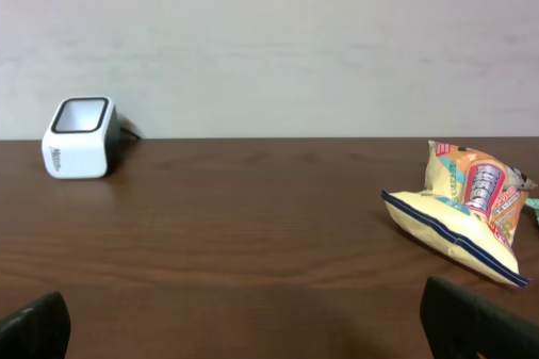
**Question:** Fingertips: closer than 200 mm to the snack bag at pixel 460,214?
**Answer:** nope

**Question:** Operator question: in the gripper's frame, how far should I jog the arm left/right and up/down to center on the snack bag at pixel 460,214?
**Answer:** right by 210 mm, then down by 84 mm

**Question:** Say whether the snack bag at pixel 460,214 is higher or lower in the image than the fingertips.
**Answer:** higher

